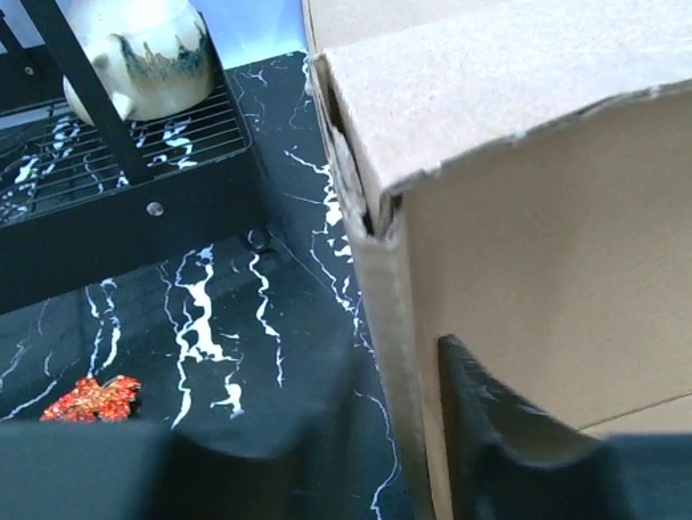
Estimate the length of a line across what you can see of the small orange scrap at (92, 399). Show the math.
Actual size ≈ 4.2 cm
Edge pixels: (56, 401), (136, 397)
Size in pixels = √((136 − 56)² + (401 − 397)²) = 80 px
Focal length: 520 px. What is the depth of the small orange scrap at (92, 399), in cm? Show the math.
Depth = focal length × actual size / size in pixels = 520 × 4.2 / 80 = 27.3 cm
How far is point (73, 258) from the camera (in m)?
0.275
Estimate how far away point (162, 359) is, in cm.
28.3
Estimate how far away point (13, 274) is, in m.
0.268
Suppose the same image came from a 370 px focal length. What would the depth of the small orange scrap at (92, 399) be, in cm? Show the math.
Depth = focal length × actual size / size in pixels = 370 × 4.2 / 80 = 19.4 cm
